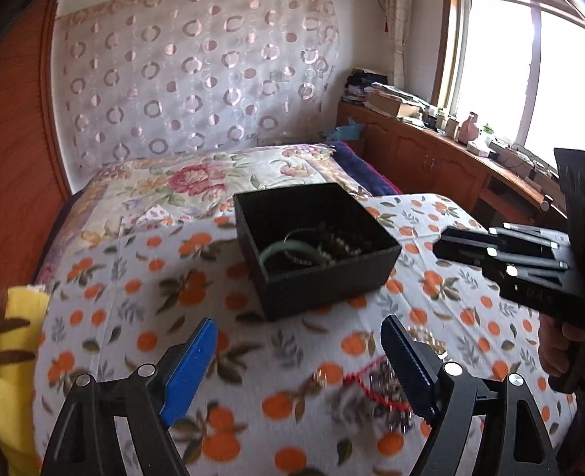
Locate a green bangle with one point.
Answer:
[276, 255]

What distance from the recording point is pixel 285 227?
0.964 ft

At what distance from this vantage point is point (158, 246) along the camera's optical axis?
270 millimetres

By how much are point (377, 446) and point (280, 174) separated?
105.4 cm

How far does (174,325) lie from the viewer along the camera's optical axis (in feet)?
0.631

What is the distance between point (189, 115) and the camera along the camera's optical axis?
1.655 m

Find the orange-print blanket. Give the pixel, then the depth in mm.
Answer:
(149,315), 196 mm

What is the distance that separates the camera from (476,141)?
109.2cm

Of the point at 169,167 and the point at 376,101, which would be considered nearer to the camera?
the point at 169,167

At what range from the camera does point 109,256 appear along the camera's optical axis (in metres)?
0.251

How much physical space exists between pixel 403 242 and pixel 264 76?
1.939 metres

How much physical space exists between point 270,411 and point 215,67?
206.1 centimetres

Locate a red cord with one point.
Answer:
(369, 392)

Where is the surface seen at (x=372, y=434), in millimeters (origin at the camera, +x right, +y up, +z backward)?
(57, -141, -129)

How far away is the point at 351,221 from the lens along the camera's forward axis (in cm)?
27.4

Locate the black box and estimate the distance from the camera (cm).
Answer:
(320, 271), 18.1 cm

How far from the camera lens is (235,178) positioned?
1.029 metres

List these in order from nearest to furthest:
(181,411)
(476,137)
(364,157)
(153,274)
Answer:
(181,411) → (153,274) → (476,137) → (364,157)

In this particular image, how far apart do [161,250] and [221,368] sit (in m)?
0.166

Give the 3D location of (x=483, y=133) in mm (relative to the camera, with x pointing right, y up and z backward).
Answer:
(1238, 717, -1140)

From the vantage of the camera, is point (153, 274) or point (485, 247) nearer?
point (485, 247)
